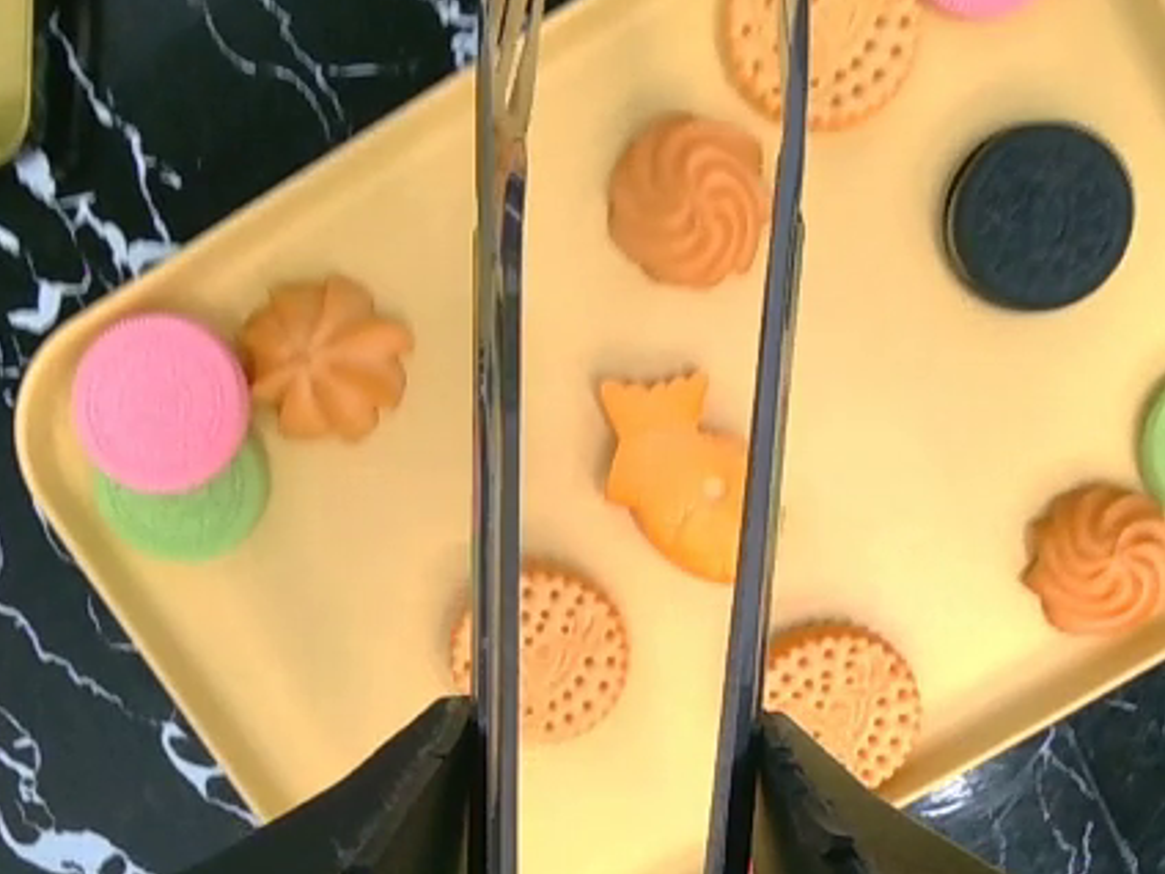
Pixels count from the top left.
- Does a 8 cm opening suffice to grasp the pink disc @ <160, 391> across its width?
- Yes
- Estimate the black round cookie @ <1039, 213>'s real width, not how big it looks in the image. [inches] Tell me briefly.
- The width of the black round cookie @ <1039, 213> is 1.8 in.
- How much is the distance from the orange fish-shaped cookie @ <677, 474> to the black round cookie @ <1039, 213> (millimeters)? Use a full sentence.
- The distance separating the orange fish-shaped cookie @ <677, 474> and the black round cookie @ <1039, 213> is roughly 111 mm.
